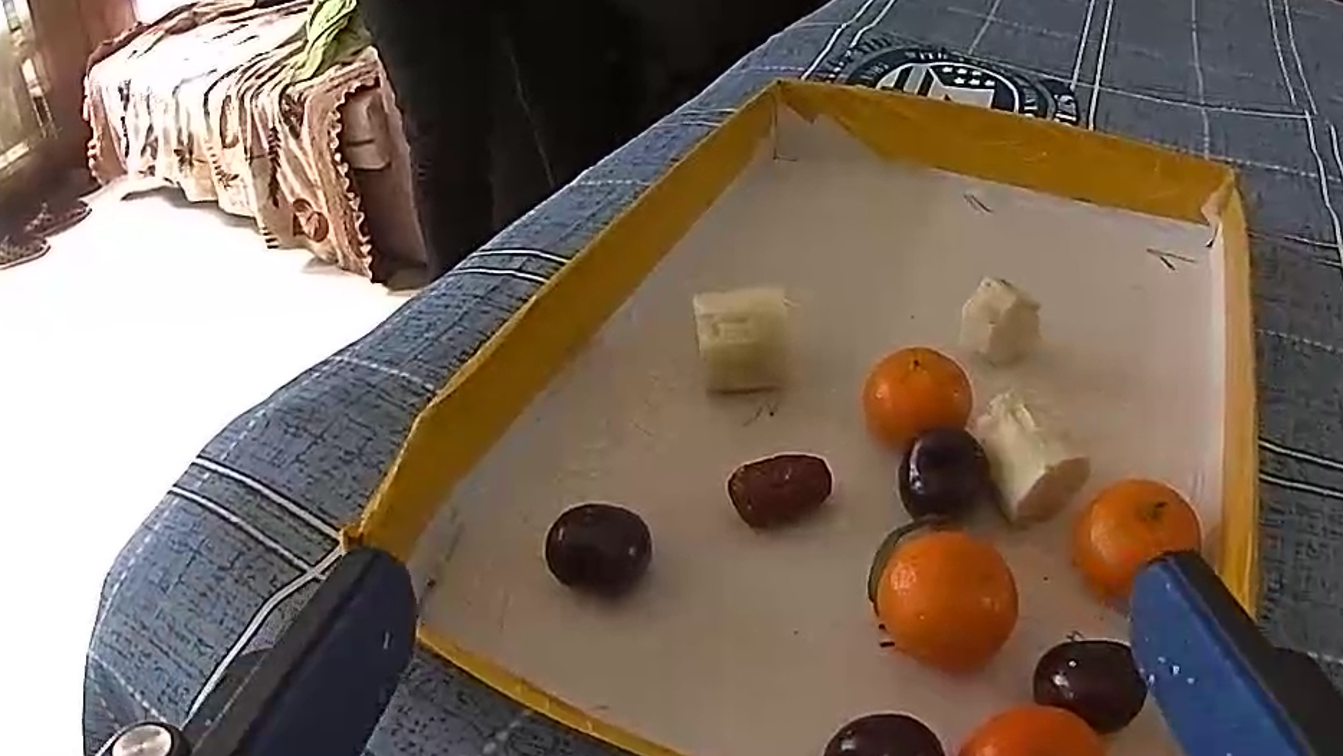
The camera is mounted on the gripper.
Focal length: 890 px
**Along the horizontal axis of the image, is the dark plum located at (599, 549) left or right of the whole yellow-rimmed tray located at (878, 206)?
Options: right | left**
left

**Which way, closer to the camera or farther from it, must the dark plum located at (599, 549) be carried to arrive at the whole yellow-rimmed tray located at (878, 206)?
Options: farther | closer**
farther

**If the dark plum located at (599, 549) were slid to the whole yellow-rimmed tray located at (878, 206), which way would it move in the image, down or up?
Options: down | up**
up

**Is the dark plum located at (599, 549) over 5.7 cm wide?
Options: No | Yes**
No

